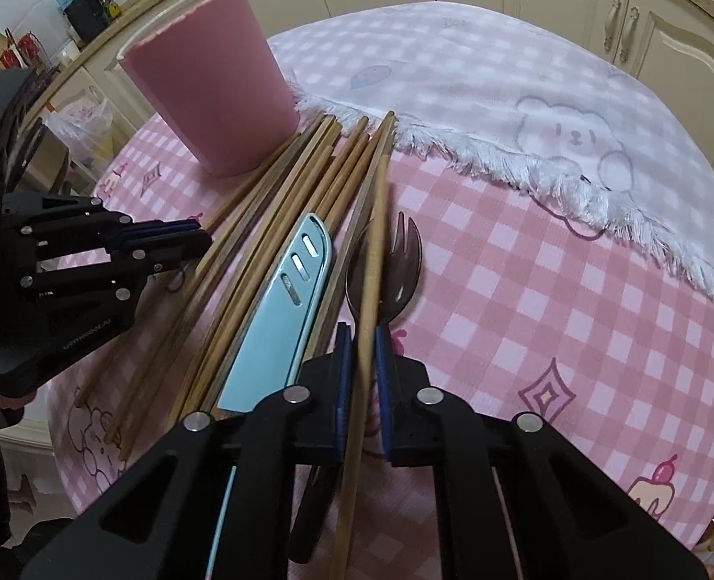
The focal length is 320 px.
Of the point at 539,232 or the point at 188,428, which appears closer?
the point at 188,428

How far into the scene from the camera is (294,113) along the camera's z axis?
7.23 inches

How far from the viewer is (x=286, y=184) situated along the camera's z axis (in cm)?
17.2

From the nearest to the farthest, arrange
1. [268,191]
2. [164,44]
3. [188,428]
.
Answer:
1. [188,428]
2. [164,44]
3. [268,191]

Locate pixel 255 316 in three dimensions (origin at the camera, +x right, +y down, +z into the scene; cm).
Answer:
(-4.4, 1.2, 13.5)

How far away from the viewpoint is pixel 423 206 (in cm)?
15.0

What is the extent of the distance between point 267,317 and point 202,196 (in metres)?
0.112

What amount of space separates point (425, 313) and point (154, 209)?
8.03 inches

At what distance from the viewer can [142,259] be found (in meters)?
0.130

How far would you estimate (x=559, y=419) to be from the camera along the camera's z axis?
0.343 feet

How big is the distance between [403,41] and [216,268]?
0.729 ft

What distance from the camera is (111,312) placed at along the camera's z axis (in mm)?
105

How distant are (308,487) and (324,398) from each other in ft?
0.221

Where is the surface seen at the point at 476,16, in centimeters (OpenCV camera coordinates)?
(10.8, -24.0, 19.6)

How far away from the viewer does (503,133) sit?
15.0 cm

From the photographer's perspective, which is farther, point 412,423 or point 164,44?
point 164,44

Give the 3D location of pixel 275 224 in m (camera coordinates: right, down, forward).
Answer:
(-0.042, -0.033, 0.162)

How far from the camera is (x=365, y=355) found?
116 mm

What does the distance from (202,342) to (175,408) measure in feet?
0.132

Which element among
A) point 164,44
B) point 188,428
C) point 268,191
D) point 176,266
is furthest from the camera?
point 268,191

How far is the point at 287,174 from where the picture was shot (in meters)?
0.183

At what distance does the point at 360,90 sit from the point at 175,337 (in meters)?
0.194

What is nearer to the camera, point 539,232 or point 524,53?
point 539,232
